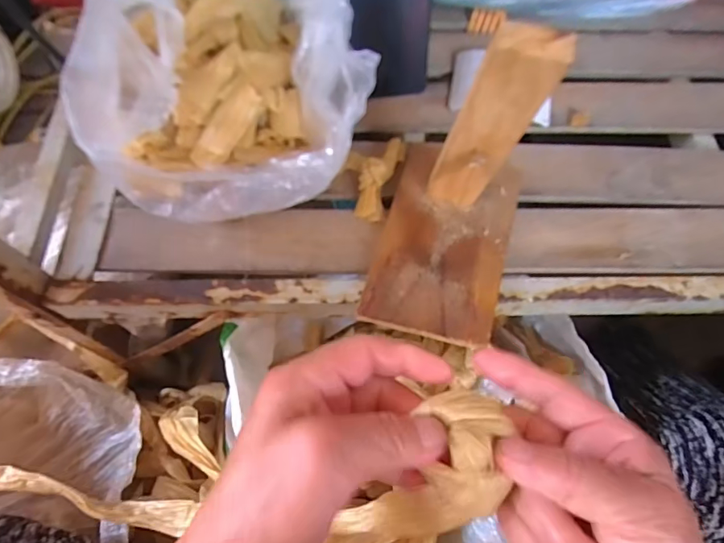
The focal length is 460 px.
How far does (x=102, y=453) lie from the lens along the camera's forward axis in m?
0.45

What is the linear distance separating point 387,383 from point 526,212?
0.24 m

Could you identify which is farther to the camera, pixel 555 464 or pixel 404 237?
pixel 404 237

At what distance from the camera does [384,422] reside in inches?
7.43

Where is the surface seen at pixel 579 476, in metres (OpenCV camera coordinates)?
(0.083, 0.078, 0.178)

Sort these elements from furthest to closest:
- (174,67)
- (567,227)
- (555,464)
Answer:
(567,227) > (174,67) > (555,464)

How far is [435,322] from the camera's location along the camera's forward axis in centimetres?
35.3

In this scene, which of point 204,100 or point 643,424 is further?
point 643,424

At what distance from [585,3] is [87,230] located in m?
0.53

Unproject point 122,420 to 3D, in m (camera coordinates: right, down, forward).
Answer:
(-0.239, 0.149, 0.458)

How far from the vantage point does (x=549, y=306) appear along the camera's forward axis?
385 mm

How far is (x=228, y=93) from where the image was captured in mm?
368

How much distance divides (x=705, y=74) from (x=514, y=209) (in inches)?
11.96

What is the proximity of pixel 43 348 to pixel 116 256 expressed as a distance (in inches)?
12.85

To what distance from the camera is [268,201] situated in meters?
0.35

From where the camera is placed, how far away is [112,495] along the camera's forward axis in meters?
0.41

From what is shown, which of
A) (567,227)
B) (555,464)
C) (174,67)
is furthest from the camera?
(567,227)

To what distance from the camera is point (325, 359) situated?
7.94 inches

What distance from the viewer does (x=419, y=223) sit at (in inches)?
15.29

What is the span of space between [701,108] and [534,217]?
0.814 feet

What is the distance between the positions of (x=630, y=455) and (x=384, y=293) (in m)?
0.20

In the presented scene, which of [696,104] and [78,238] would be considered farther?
[696,104]

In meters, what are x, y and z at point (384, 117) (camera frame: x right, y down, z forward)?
(0.022, -0.151, 0.454)
